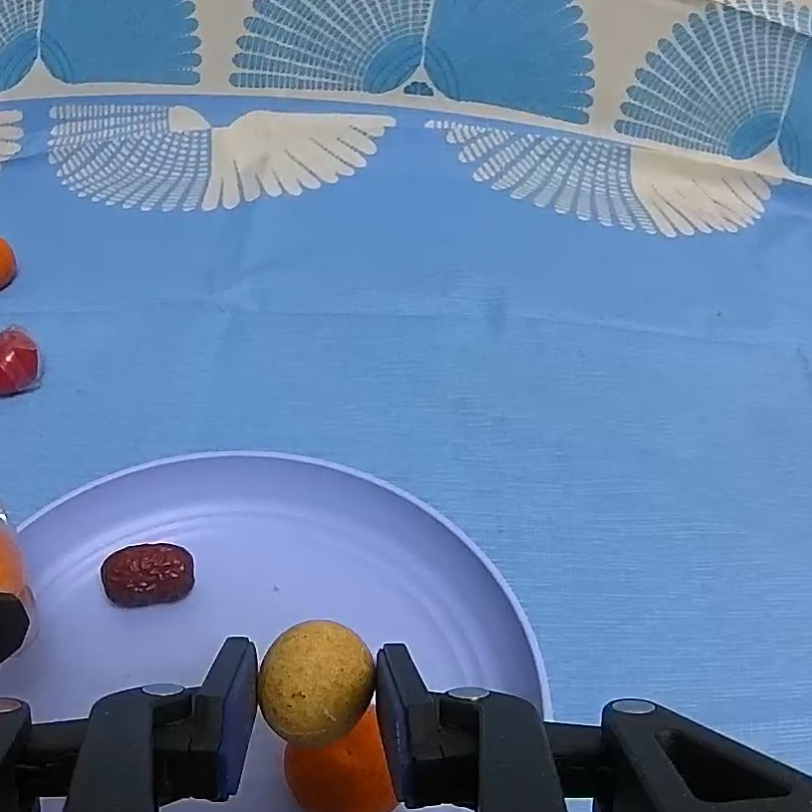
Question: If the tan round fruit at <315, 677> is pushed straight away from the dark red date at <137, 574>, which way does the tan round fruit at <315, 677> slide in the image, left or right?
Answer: right

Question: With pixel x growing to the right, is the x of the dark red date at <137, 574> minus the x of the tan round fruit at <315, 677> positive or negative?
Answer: negative

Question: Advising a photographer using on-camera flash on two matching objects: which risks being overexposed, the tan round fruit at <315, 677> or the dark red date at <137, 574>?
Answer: the tan round fruit

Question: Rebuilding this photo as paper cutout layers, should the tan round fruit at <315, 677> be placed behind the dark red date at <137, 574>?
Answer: no

